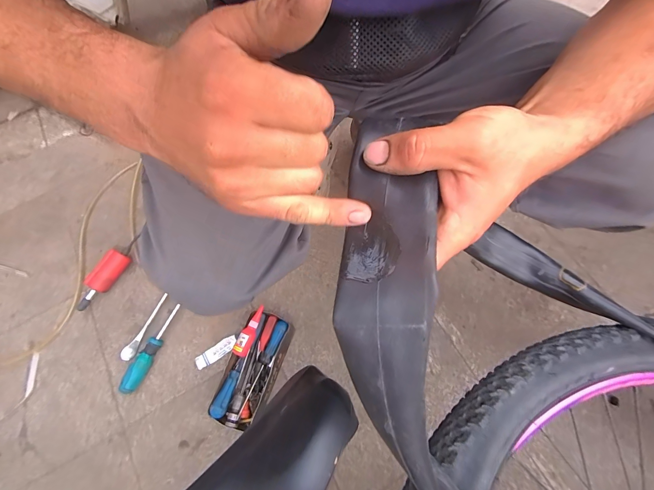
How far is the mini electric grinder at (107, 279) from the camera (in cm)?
66.1
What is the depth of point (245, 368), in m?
0.546
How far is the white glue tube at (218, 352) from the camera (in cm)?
61.2
